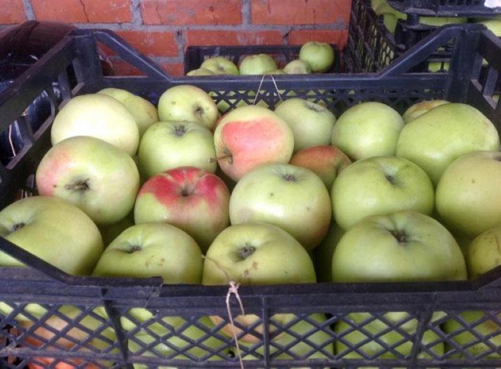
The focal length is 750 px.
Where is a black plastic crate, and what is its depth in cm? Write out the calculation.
Position in the image: (244, 51)
Edge pixels: (184, 54), (339, 55)
Apparent size = √((339 - 184)² + (55 - 54)²) = 155 px
True size ≈ 36.0 cm
Distance from the camera = focal length · true size / apparent size = 750 · 36.0 / 155 = 174.2 cm
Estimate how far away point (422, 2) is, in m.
1.284
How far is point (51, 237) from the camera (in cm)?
101.3
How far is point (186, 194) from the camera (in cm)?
113.2
